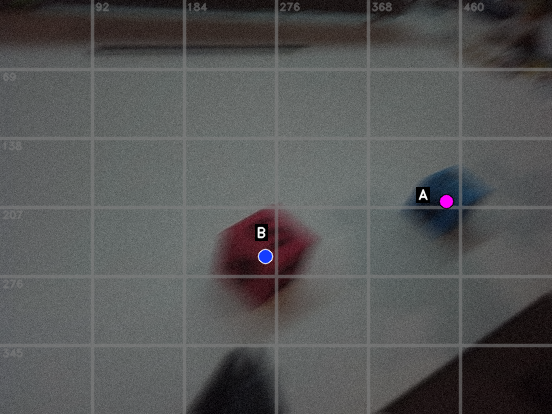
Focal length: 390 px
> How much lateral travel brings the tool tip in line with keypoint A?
It comes to 183 millimetres right.
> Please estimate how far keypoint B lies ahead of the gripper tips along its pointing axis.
Keypoint B: 180 millimetres.
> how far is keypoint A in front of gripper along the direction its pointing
Something like 314 millimetres.
